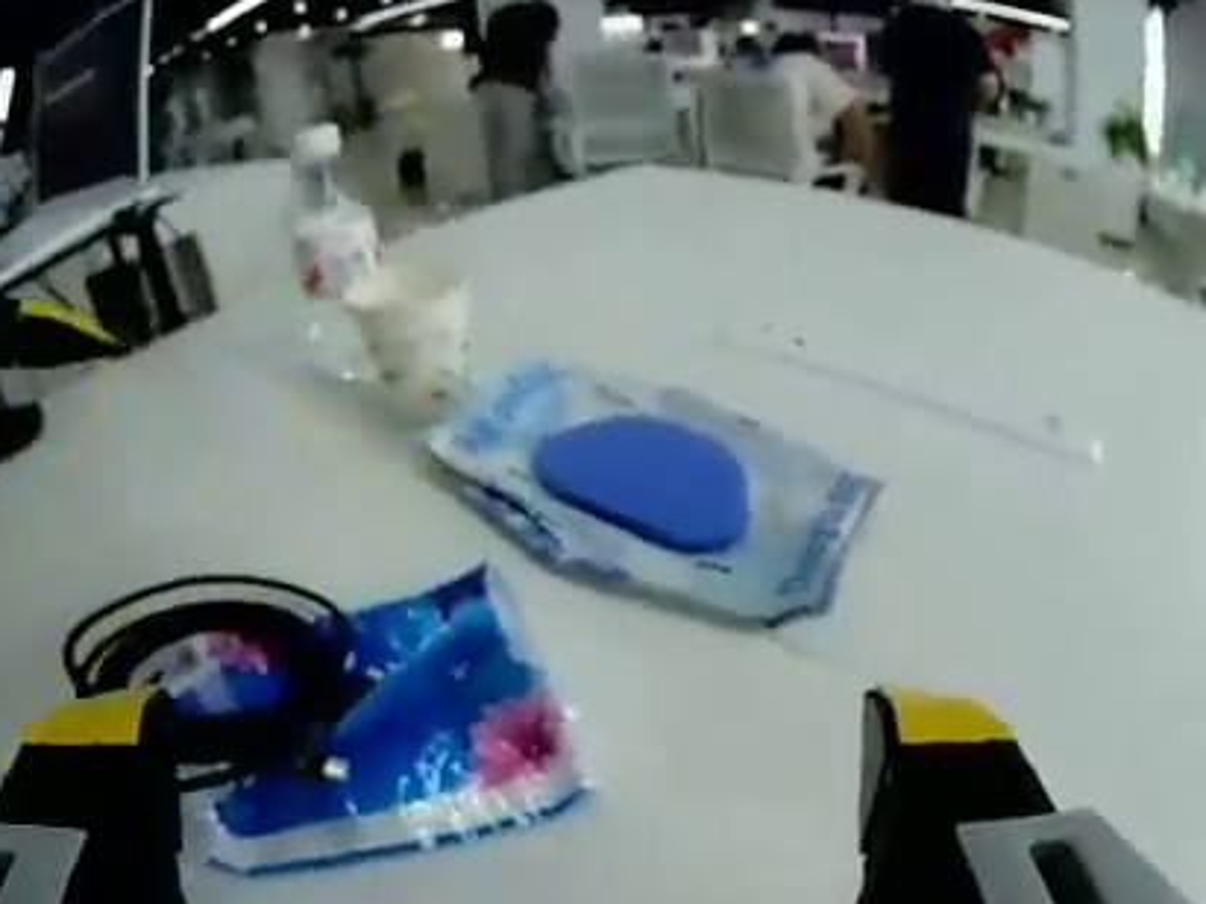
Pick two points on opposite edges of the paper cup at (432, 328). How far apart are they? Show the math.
Real size ~ 6.1 cm
Edge pixels: (370, 357), (469, 312)
Apparent size = sqrt((469 - 370)**2 + (357 - 312)**2) = 109 px
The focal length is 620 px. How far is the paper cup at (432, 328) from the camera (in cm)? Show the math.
Distance from the camera = focal length * real size / apparent size = 620 * 6.1 / 109 = 34.7 cm
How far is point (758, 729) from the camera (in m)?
0.182
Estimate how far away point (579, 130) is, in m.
2.659
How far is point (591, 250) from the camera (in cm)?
62.4
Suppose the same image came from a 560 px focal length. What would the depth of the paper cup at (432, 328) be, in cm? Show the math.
Distance from the camera = focal length * real size / apparent size = 560 * 6.1 / 109 = 31.3 cm
